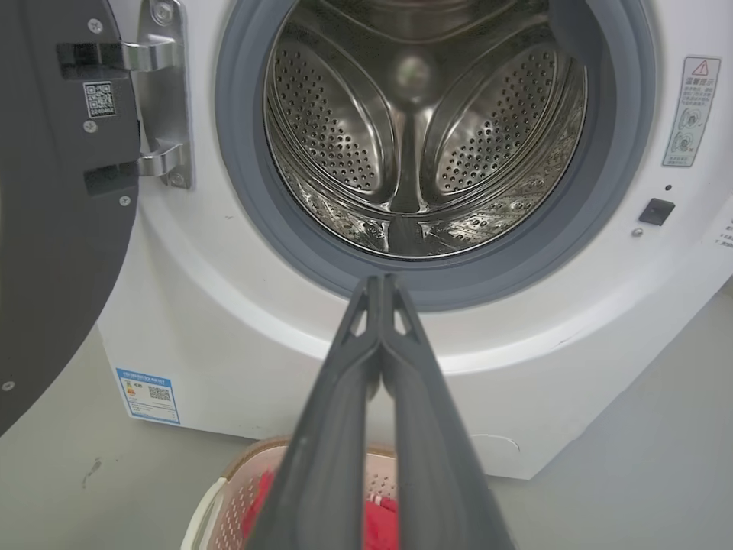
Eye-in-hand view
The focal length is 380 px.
Measure how much further back the drum at pixel <428, 138> is relative to point <636, 31>. Give it in centimetres. Digits only.
43.7
Distance from camera to point <92, 92>: does it exceed 10 centimetres? True or false?
true
For point <88, 442> and point <561, 228>, whose distance to the camera is larger?
point <88, 442>
Camera-to-point <259, 446> range in centimetres? Digits only.
43.2
Has point <676, 413> got more than 40 centimetres of space between it and the camera? True or false?
true
